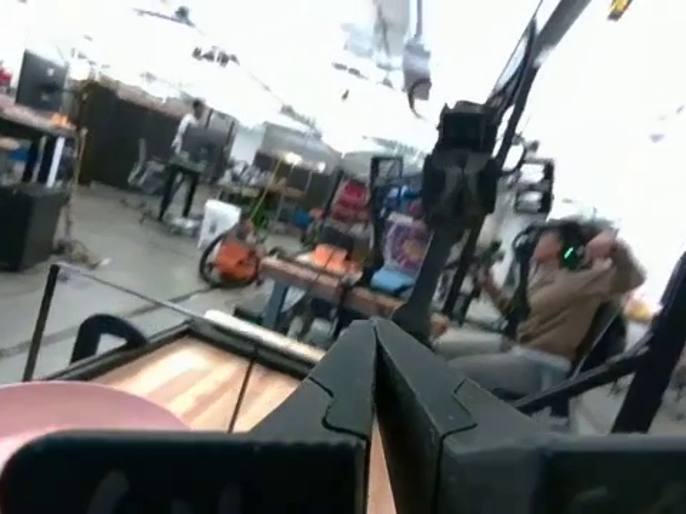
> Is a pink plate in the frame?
yes
